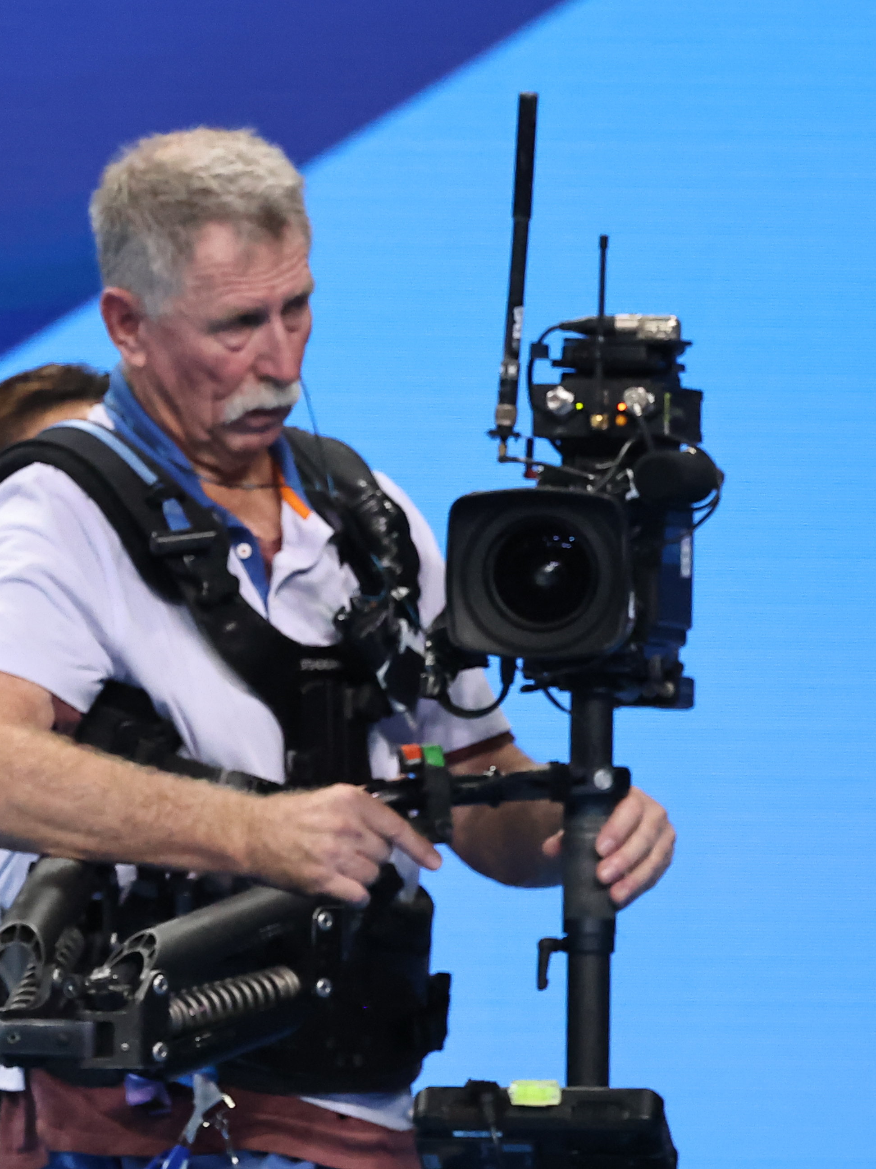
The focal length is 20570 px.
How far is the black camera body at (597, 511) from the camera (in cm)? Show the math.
Endpoints: (619, 315), (619, 705)
Actual size ≈ 27.5 cm
Size in the image = 705 - 315 = 390 px
Distance = focal length × actual size / size in the image = 20570 × 27.5 / 390 = 1450.4 cm
